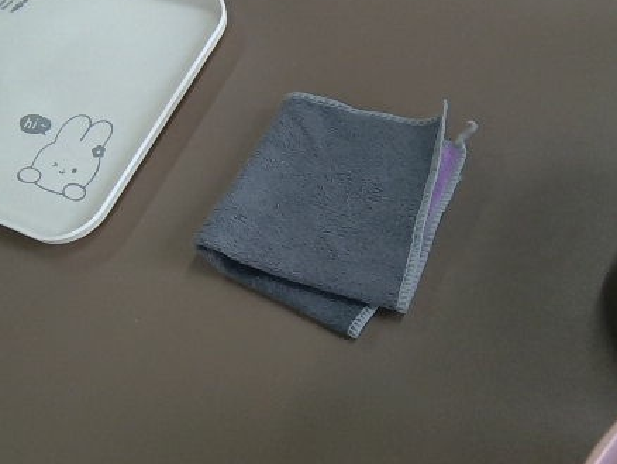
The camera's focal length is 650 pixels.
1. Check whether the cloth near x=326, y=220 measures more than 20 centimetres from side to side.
no
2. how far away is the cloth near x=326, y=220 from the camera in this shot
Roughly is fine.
The cloth near x=326, y=220 sits about 37 centimetres away.
